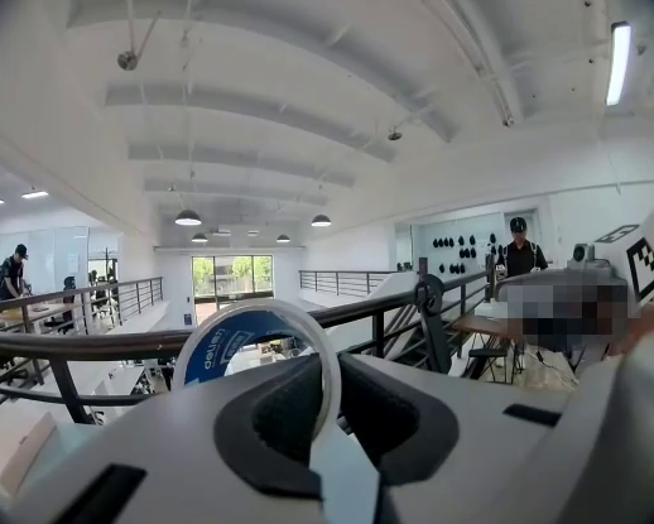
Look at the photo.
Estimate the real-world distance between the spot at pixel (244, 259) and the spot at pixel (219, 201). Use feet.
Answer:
7.0 feet.
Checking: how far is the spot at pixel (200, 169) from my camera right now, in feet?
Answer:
12.0 feet.
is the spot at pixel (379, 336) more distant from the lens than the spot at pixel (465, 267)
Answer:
Nope.
